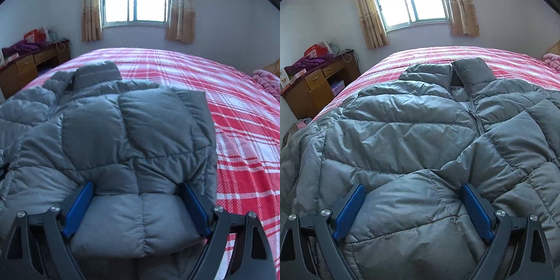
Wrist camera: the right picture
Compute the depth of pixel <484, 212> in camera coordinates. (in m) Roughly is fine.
0.06 m or so.
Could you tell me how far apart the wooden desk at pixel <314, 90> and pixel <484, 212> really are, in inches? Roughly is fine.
62 in
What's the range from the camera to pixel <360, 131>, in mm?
I'd say 125 mm.
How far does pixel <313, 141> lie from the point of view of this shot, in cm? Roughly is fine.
11 cm.
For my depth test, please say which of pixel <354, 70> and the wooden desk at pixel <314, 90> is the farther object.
My answer is pixel <354, 70>.
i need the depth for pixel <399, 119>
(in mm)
Estimated at 134 mm.
